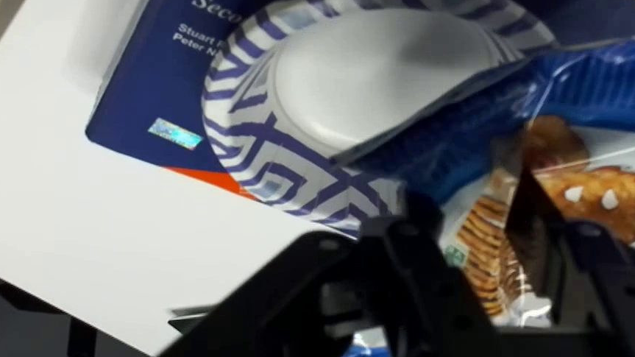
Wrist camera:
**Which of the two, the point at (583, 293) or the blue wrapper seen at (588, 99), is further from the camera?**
the blue wrapper seen at (588, 99)

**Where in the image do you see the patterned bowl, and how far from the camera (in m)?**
(391, 71), 0.224m

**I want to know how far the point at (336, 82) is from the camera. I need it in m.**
0.227m

